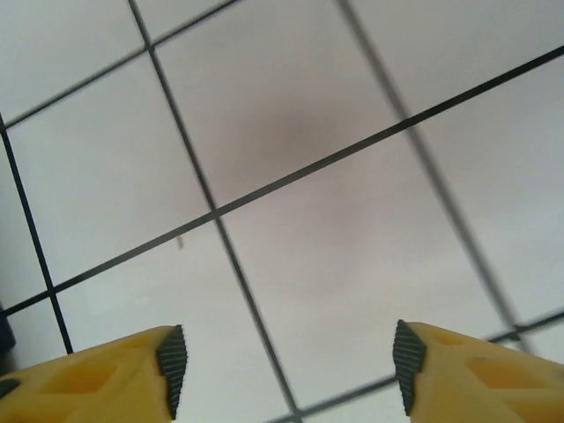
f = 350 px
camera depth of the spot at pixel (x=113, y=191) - 0.182m.
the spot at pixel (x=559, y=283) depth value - 0.141m.
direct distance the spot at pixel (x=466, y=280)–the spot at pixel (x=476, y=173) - 0.047m.
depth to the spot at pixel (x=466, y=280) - 0.147m.
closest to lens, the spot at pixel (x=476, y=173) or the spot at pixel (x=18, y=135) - The spot at pixel (x=476, y=173).
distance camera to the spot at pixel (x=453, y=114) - 0.155m.
